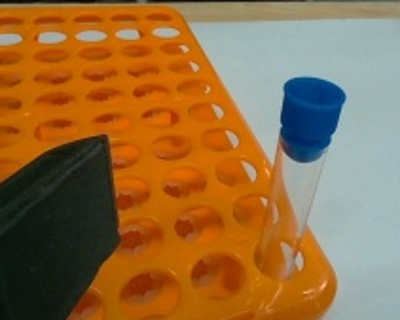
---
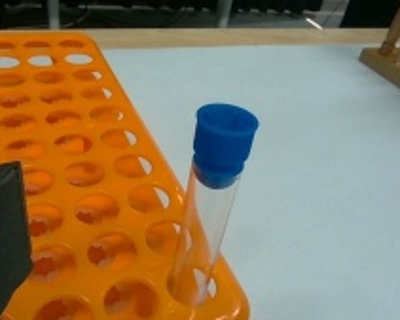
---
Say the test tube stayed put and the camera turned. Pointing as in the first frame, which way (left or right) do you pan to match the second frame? Right.
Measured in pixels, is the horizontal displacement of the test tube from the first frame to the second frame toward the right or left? Left.
